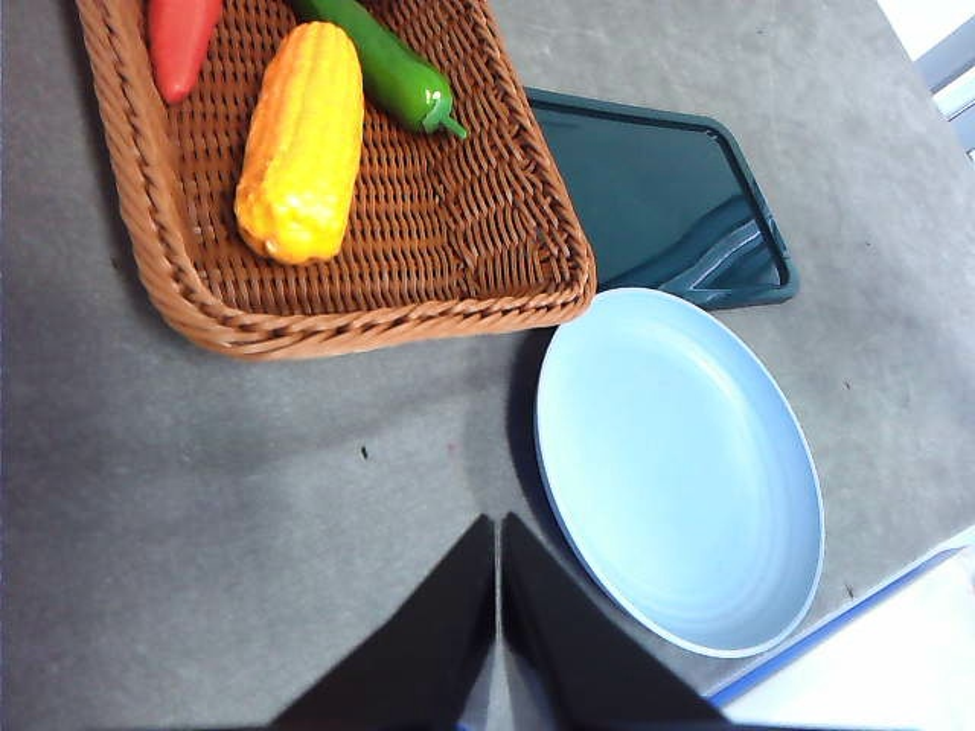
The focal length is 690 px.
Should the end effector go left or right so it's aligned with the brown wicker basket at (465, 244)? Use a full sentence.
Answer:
Relative to the end effector, the brown wicker basket at (465, 244) falls on the left.
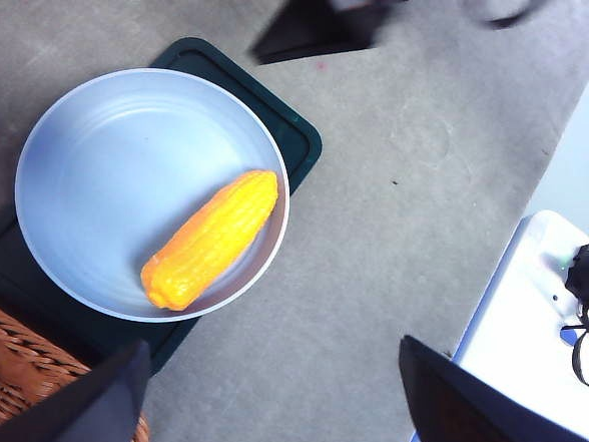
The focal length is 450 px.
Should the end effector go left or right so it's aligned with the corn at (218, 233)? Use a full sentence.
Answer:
Relative to the end effector, the corn at (218, 233) falls on the left.
